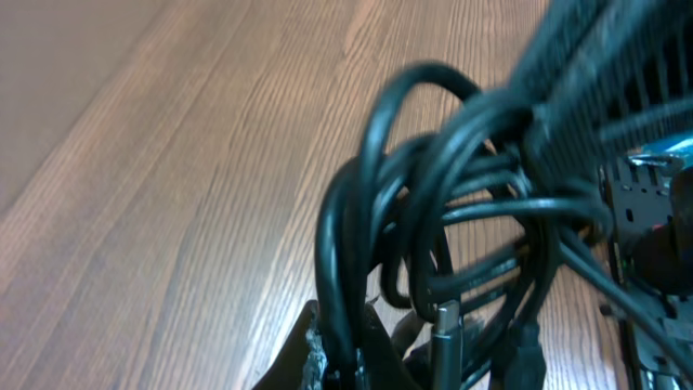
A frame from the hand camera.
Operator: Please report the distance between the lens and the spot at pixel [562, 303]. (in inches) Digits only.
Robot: 14.3
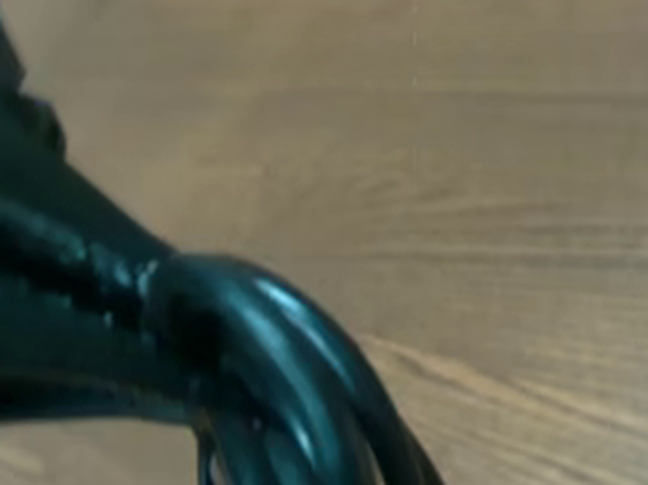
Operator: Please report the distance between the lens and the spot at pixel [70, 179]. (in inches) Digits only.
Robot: 5.4
